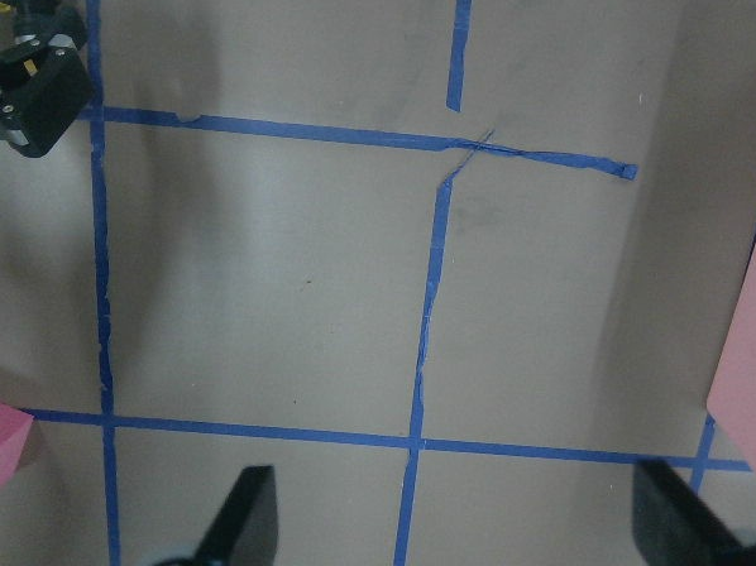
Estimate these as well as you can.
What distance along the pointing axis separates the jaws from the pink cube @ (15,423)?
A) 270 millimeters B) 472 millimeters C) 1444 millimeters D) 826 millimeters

A

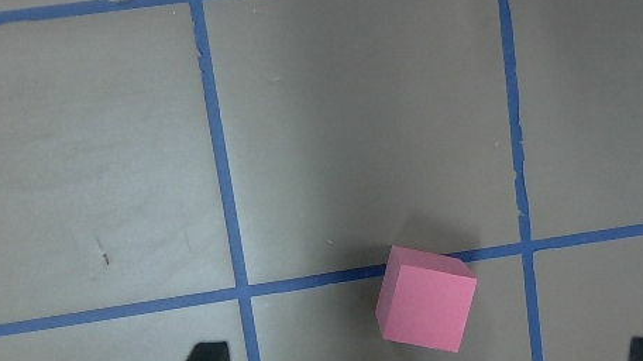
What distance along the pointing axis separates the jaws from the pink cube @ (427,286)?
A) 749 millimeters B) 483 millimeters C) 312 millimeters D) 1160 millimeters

C

